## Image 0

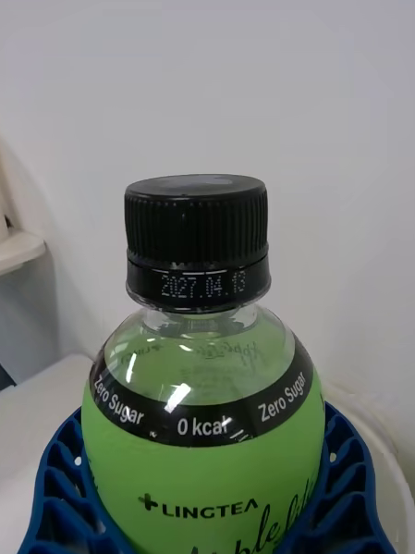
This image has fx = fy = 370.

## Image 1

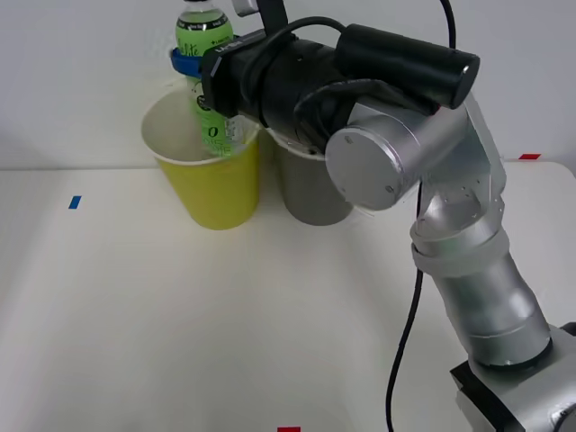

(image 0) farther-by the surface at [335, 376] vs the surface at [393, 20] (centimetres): 12
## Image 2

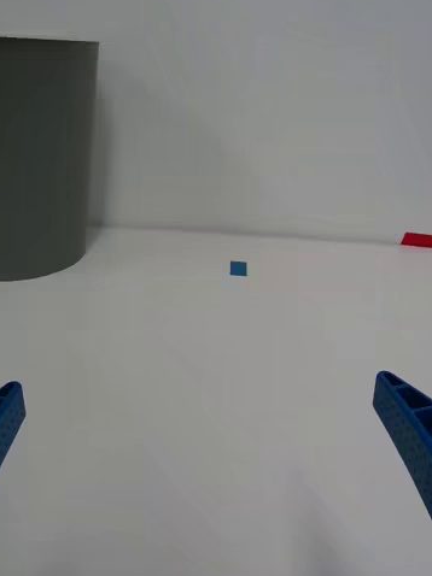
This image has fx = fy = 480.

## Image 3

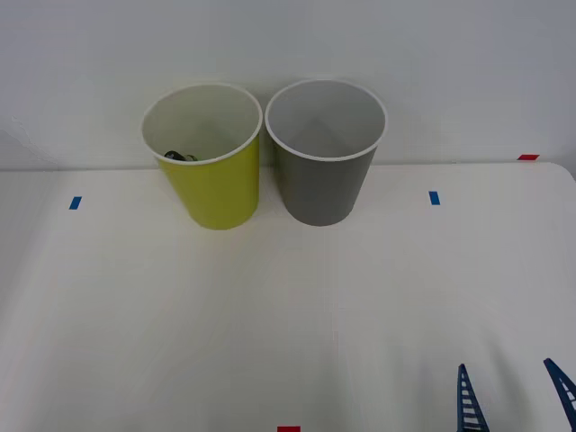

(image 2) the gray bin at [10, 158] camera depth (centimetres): 41
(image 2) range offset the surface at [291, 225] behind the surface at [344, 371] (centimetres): 25
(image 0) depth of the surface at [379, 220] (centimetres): 23
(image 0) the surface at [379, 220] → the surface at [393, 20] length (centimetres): 11
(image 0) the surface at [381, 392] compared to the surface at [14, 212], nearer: surface at [381, 392]
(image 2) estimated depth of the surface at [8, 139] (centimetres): 40
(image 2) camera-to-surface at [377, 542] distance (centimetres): 25
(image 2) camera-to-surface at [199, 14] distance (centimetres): 50
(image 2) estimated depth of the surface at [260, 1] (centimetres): 50
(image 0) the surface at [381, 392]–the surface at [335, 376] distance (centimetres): 4
